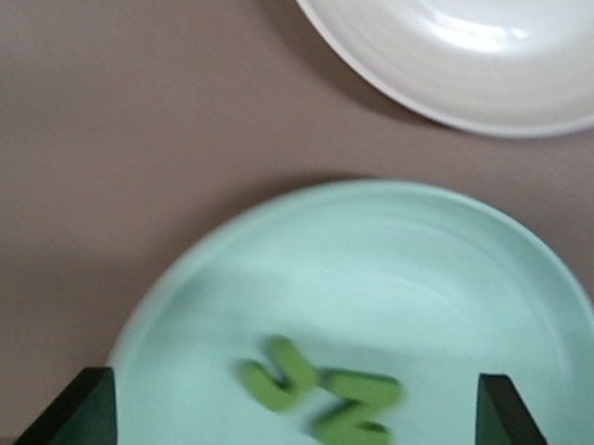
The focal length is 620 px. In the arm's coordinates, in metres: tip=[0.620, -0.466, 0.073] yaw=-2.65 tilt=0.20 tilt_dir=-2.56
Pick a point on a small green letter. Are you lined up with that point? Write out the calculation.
Small green letter: at (297, 377)
Where the gripper would land: (272, 319)
Offset right in the picture ~ 0.008 m
Offset up in the picture ~ -0.023 m
Picture right, in the arm's axes = (cos(yaw), sin(yaw)) = (cos(-2.65), sin(-2.65)) = (-0.882, -0.472)
Picture up, in the arm's axes = (-sin(yaw), cos(yaw)) = (0.472, -0.882)
Move = offset right * picture right + offset up * picture up = 0.008 * (-0.882, -0.472) + (-0.023) * (0.472, -0.882) = (-0.018, 0.017) m
New position = tip + move = (0.620, -0.466) + (-0.018, 0.017) = (0.602, -0.449) m
Distance to move = sqrt((-0.018)**2 + 0.017**2) = 0.025 m
Lined up (within 0.02 m)? 0.025 >= 0.02, so no
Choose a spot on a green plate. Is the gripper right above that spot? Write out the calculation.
Green plate: at (406, 282)
Where the gripper would land: (272, 319)
Offset right in the picture ~ 0.054 m
Offset up in the picture ~ 0.010 m
Picture right, in the arm's axes = (cos(yaw), sin(yaw)) = (cos(-2.65), sin(-2.65)) = (-0.882, -0.472)
Picture up, in the arm's axes = (-sin(yaw), cos(yaw)) = (0.472, -0.882)
Move = offset right * picture right + offset up * picture up = 0.054 * (-0.882, -0.472) + 0.010 * (0.472, -0.882) = (-0.043, -0.034) m
New position = tip + move = (0.620, -0.466) + (-0.043, -0.034) = (0.577, -0.500) m
Distance to move = sqrt((-0.043)**2 + (-0.034)**2) = 0.055 m
Lined up (within 0.02 m)? 0.055 >= 0.02, so no
